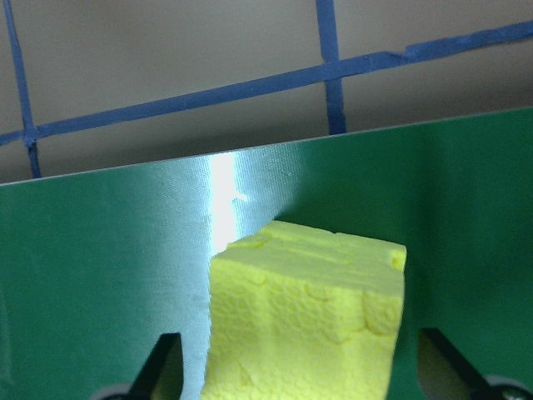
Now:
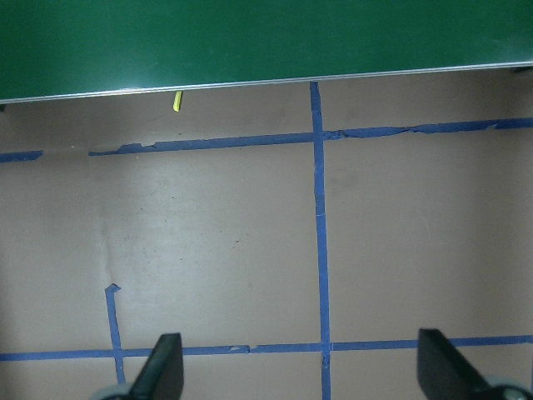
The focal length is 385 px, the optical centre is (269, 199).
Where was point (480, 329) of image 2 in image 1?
out of view
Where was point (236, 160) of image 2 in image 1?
out of view
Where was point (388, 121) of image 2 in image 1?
out of view
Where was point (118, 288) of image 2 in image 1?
out of view
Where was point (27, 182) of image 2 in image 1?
out of view
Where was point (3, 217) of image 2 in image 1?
out of view
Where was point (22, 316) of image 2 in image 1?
out of view
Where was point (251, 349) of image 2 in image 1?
out of view
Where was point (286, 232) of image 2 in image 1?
out of view
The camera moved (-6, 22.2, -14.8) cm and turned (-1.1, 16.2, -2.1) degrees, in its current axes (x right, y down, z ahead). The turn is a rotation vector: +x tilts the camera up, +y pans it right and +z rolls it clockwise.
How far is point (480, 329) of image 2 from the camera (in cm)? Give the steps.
Same point in image 1: out of view, so can't triangulate
Depth ≈ 43.5 cm
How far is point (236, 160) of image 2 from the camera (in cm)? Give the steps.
Same point in image 1: out of view, so can't triangulate
Depth ≈ 41.9 cm
